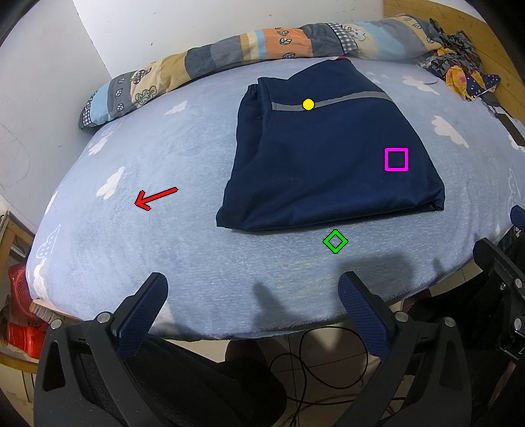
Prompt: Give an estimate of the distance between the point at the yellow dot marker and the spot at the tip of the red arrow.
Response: about 301 mm

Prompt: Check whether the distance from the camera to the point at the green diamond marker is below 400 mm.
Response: yes

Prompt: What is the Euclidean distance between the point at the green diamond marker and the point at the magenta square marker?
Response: about 119 mm

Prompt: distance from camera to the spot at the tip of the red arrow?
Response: about 286 mm

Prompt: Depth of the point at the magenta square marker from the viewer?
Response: about 179 mm

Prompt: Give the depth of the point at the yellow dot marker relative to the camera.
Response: about 254 mm

